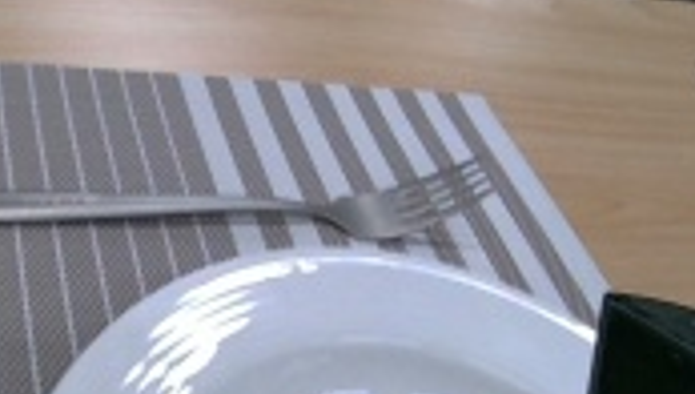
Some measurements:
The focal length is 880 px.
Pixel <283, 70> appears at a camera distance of 40.2 centimetres.
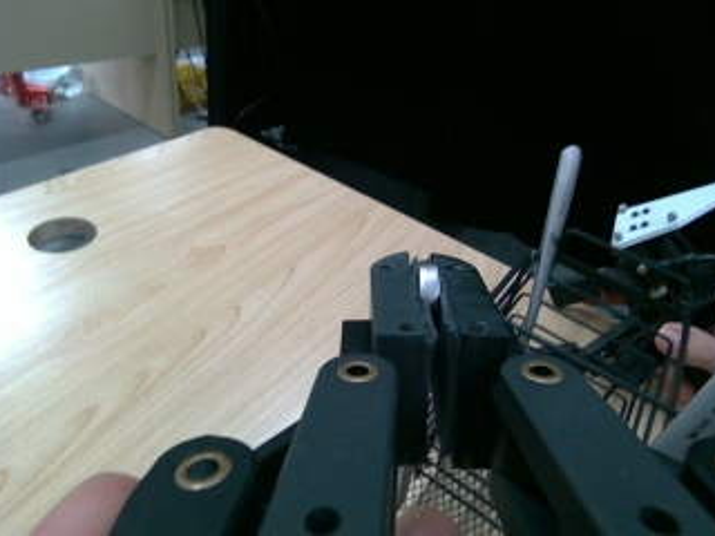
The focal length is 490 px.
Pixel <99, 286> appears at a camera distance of 37.1 centimetres.
